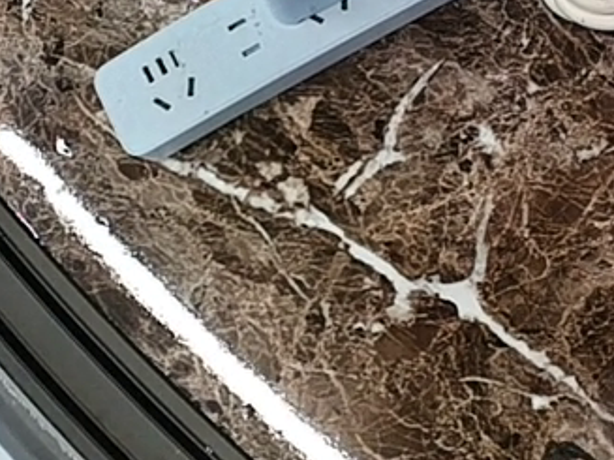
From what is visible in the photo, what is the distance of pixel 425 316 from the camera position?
0.265 m

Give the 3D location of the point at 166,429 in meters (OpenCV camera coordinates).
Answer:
(-0.061, 0.090, 0.275)

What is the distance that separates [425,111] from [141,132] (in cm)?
11.8

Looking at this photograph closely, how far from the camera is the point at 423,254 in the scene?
265mm

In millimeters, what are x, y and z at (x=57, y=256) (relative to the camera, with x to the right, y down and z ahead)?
(-114, 14, 280)

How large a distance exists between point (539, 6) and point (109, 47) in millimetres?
198

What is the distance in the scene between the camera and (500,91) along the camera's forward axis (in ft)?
0.865

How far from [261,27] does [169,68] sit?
0.041m

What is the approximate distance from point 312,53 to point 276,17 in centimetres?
2.0

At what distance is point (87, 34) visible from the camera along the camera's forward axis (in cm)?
28.1

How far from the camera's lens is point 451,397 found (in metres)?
0.263

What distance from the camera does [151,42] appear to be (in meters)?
0.250

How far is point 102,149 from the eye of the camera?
27.9 cm

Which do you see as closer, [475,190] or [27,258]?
[475,190]

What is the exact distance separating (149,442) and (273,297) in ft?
0.286

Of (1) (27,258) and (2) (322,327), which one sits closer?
(2) (322,327)

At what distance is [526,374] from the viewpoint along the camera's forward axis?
260 millimetres

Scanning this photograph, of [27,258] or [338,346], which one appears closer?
[338,346]

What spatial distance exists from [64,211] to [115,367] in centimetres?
7.5

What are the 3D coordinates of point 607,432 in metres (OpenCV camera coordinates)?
(0.133, 0.091, 0.256)

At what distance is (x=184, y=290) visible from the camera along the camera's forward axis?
27.4 centimetres
